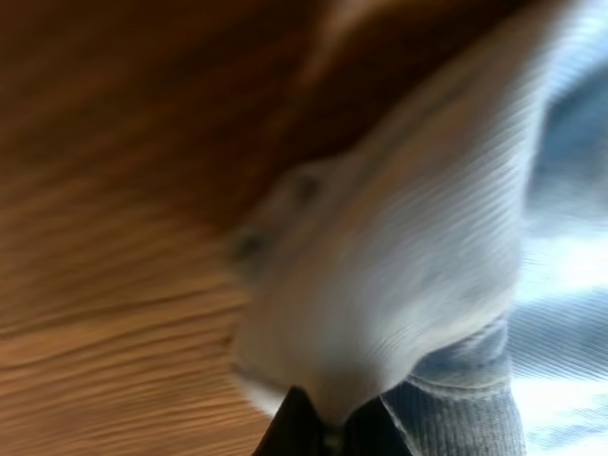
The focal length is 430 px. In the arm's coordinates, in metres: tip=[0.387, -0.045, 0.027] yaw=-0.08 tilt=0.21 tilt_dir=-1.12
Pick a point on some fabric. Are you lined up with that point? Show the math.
Fabric: at (539, 210)
Going straight down, the gripper lands at: (330, 352)
Offset right in the picture ≈ 0.058 m
Offset up in the picture ≈ 0.023 m
Picture right, in the arm's axes = (cos(yaw), sin(yaw)) = (cos(-0.08), sin(-0.08)) = (0.997, -0.080)
Picture up, in the arm's axes = (-sin(yaw), cos(yaw)) = (0.080, 0.997)
Move = offset right * picture right + offset up * picture up = 0.058 * (0.997, -0.080) + 0.023 * (0.080, 0.997) = (0.060, 0.018) m
Goal = tip + move = (0.387, -0.045) + (0.060, 0.018) = (0.447, -0.027) m
Length of the move = sqrt(0.060^2 + 0.018^2) = 0.063 m
Lined up (within 0.02 m)? 0.063 >= 0.02, so no
